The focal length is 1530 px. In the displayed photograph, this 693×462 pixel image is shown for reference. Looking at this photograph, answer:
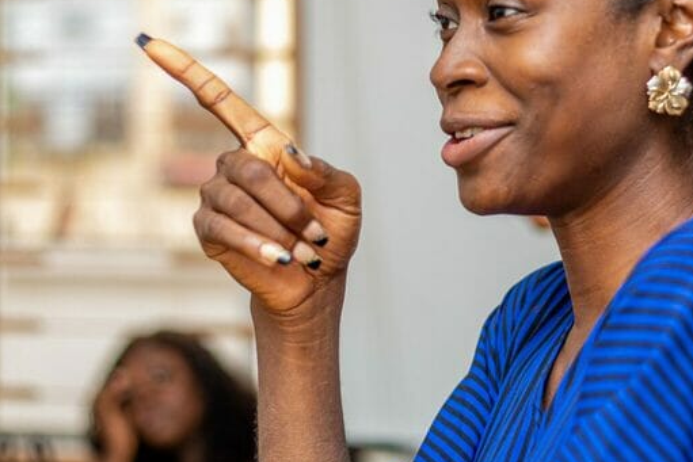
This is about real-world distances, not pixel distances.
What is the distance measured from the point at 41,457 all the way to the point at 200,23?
1.24 metres

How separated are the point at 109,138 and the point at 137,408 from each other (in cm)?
110

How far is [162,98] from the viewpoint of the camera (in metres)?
4.24

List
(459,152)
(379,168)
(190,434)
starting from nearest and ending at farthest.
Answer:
(459,152) → (190,434) → (379,168)

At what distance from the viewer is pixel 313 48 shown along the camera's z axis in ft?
13.3

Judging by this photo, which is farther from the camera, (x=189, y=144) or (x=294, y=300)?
(x=189, y=144)

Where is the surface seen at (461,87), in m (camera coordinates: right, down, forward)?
(0.07, -0.09, 0.90)

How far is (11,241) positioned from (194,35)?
781 millimetres

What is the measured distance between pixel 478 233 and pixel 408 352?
14.6 inches

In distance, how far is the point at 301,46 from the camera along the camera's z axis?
160 inches

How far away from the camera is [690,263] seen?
0.76 m

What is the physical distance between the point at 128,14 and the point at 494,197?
11.3 feet

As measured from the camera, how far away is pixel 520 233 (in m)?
3.93

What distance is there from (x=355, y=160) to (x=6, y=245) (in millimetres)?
1047

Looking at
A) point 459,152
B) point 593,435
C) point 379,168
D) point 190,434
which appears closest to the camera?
point 593,435

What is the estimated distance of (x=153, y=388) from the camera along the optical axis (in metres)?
3.39

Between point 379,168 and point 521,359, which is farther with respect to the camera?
point 379,168

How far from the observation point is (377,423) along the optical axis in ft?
13.4

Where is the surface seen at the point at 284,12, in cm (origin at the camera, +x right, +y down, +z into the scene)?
(-17, -59, 409)

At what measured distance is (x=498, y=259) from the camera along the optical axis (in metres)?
3.96

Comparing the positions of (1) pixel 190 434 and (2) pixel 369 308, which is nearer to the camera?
(1) pixel 190 434

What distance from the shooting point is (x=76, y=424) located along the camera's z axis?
4281 mm

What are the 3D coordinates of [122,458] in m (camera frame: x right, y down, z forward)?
(-0.49, 0.50, 3.40)
